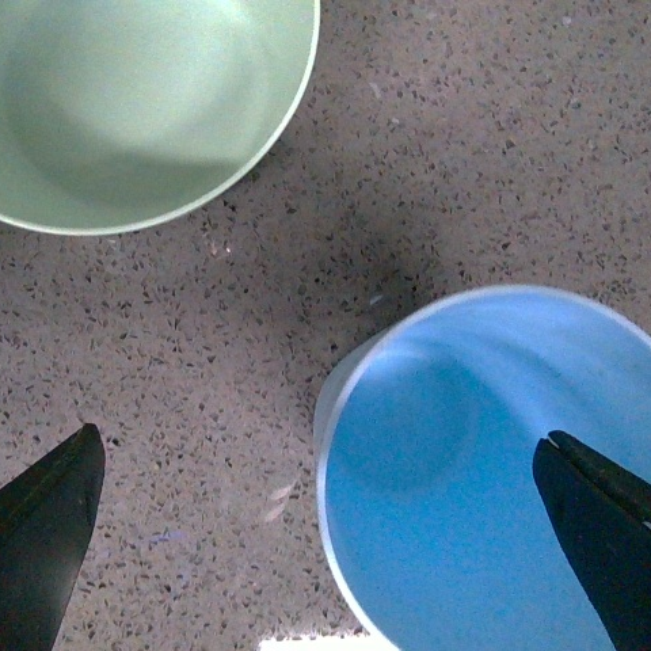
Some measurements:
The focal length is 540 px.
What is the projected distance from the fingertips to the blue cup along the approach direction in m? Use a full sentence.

In the gripper's forward direction, the gap from the tips to the blue cup measures 0.069 m.

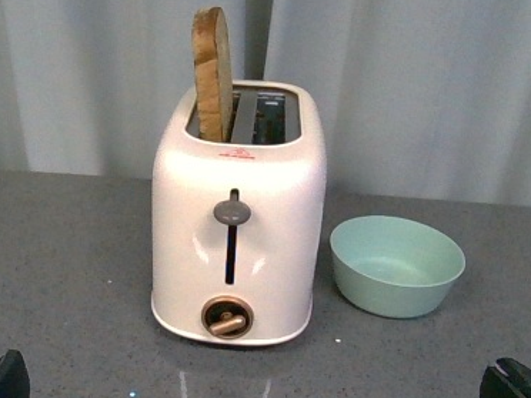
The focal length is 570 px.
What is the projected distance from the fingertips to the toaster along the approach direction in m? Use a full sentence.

In the gripper's forward direction, the gap from the tips to the toaster measures 0.255 m.

